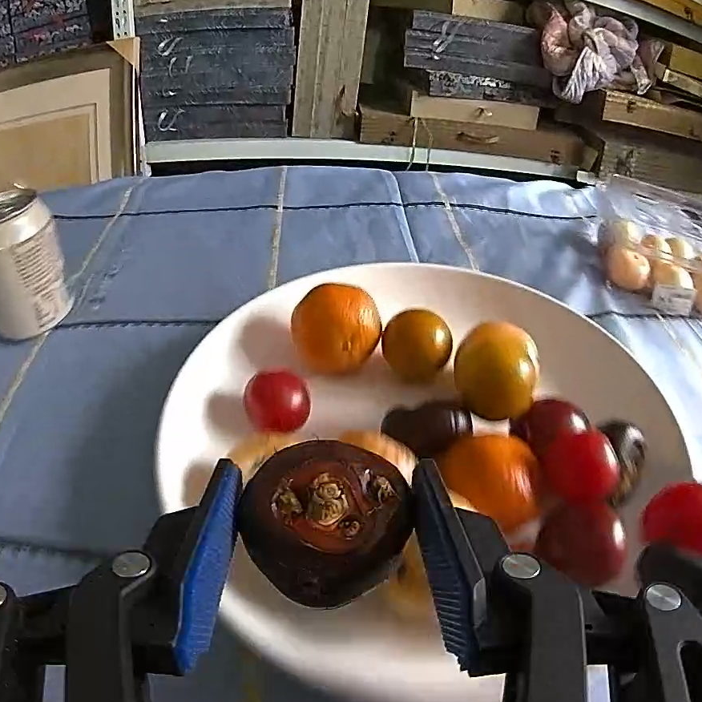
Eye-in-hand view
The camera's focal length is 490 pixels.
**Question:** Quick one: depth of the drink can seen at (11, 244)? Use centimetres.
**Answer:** roughly 25.0 centimetres

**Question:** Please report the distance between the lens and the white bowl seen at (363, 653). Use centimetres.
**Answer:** roughly 14.9 centimetres

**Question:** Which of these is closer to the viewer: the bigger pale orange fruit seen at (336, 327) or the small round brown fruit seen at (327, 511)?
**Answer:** the small round brown fruit

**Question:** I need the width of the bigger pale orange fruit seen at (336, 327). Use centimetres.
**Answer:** roughly 4.7 centimetres

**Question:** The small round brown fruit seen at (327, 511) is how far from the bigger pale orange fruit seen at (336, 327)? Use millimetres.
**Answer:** roughly 146 millimetres

